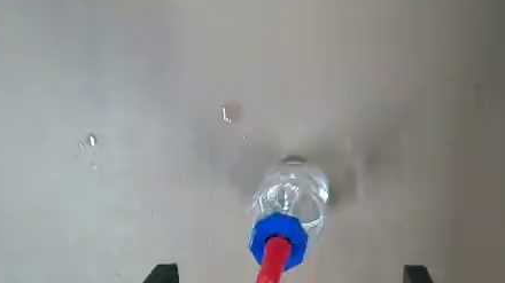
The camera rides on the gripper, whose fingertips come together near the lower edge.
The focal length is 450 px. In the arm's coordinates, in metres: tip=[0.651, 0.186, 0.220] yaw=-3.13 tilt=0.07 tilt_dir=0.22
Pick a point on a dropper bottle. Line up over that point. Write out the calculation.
Dropper bottle: at (285, 207)
Where the gripper would land: (326, 152)
Error right in the image ~ -0.022 m
Error up in the image ~ -0.019 m
Image right, in the arm's axes = (cos(yaw), sin(yaw)) = (cos(-3.13), sin(-3.13)) = (-1.000, -0.012)
Image up, in the arm's axes = (-sin(yaw), cos(yaw)) = (0.012, -1.000)
Move = error right * image right + error up * image up = -0.022 * (-1.000, -0.012) + (-0.019) * (0.012, -1.000) = (0.022, 0.019) m
Goal = tip + move = (0.651, 0.186) + (0.022, 0.019) = (0.673, 0.205) m
Distance to move = sqrt(0.022**2 + 0.019**2) = 0.029 m
Lined up before moving (within 0.02 m)? 0.029 >= 0.02, so no
